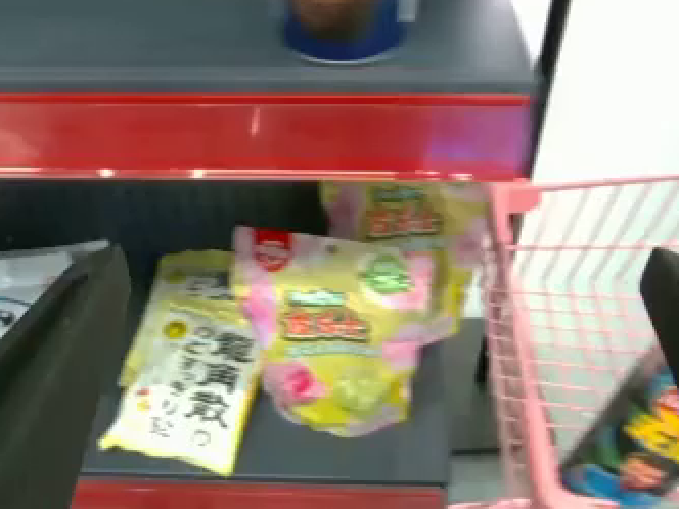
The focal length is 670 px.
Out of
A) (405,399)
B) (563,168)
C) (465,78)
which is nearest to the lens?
(465,78)

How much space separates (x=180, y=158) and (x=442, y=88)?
0.418 ft

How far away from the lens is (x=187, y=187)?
743 millimetres

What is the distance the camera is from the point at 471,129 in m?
0.318

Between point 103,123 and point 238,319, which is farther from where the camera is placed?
point 238,319

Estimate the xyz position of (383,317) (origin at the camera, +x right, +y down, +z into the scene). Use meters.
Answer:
(0.036, 0.054, 0.556)

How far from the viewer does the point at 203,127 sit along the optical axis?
0.320 metres

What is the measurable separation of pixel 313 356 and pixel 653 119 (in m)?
1.788

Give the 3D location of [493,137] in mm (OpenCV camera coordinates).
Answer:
(72, -54, 319)

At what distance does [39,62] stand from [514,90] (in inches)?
8.98

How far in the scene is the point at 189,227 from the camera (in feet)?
2.565

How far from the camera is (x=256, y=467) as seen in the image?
0.625 meters

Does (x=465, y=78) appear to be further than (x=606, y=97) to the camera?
No

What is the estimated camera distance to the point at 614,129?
6.542 feet

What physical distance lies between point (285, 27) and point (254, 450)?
42.8 cm

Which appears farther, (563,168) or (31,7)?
(563,168)

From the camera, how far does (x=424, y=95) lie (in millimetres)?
314

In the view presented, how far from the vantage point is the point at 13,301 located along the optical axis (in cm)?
70.9

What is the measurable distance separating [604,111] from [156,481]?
184.9 centimetres

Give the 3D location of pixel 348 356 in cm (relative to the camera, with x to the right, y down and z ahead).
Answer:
(0.7, 9.1, 58.9)

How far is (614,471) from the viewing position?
0.430 meters

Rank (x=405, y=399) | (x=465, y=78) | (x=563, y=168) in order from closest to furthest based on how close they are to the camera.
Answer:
1. (x=465, y=78)
2. (x=405, y=399)
3. (x=563, y=168)

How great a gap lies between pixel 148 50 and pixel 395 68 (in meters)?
0.124
